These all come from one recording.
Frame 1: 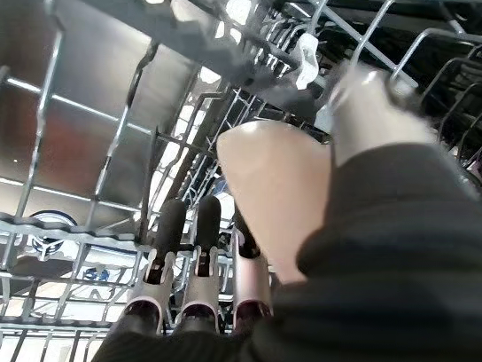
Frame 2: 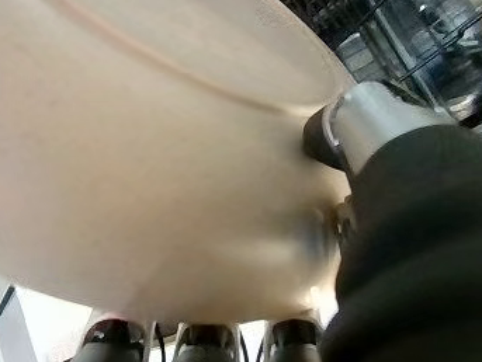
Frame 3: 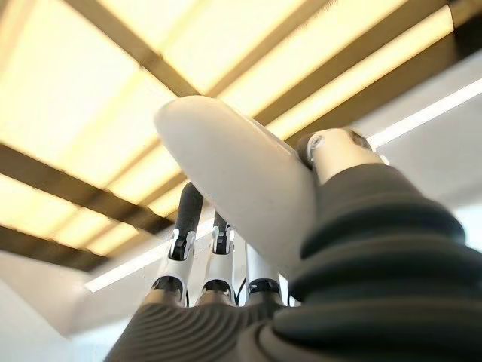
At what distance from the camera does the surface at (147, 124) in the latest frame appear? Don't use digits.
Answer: twenty-five inches
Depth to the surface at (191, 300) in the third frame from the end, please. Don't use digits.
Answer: four inches
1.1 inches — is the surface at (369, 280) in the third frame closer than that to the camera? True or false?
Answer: false
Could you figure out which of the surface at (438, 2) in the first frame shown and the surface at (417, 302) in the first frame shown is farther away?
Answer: the surface at (438, 2) in the first frame shown
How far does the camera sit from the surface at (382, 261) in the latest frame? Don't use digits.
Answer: two inches
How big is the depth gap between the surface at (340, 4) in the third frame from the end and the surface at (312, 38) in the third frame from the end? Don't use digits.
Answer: five inches
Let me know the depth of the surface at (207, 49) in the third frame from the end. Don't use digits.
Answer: three inches
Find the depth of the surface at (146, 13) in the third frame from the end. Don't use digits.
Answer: three inches
